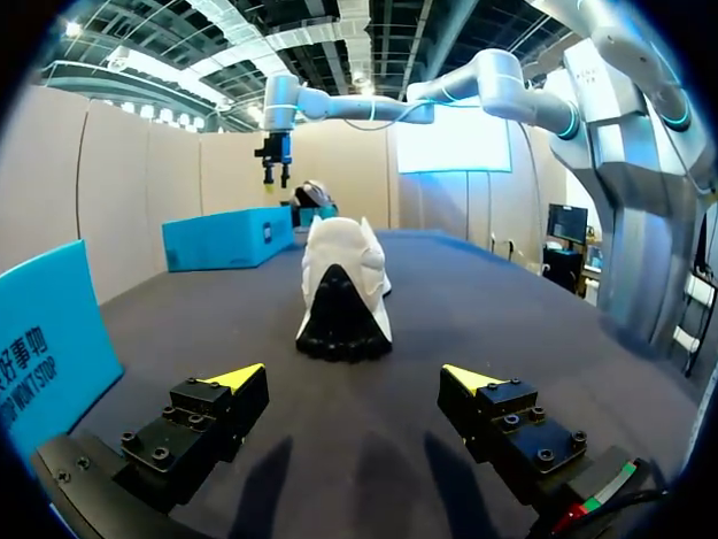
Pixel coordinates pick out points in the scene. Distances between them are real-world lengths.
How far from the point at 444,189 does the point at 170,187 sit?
267.6cm

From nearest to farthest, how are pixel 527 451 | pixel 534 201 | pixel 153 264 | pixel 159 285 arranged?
pixel 527 451 → pixel 159 285 → pixel 153 264 → pixel 534 201

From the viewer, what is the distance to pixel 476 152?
63.52 inches

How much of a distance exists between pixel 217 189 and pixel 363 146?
167.9 centimetres

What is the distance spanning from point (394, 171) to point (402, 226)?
58.7 cm

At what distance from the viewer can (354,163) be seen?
2.42 meters

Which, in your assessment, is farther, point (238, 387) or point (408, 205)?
point (408, 205)

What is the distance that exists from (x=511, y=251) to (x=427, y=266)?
1.75 meters

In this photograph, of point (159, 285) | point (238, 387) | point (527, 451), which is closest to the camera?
point (527, 451)

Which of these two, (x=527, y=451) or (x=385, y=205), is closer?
(x=527, y=451)

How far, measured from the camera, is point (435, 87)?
1.926 feet

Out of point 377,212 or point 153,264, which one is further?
point 377,212

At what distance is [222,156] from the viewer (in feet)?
7.31

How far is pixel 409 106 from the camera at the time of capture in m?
0.71

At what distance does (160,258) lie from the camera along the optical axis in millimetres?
1634

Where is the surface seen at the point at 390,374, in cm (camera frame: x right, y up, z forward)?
(2.6, -8.7, 18.9)

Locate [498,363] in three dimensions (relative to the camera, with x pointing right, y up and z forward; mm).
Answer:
(128, -85, 185)

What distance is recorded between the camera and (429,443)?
117 mm

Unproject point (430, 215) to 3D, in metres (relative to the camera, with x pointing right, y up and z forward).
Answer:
(0.714, 0.544, 2.329)

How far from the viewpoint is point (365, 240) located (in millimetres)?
208

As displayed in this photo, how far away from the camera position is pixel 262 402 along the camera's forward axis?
0.10 metres

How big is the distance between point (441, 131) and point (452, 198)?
698mm

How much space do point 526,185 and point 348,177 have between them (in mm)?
1938
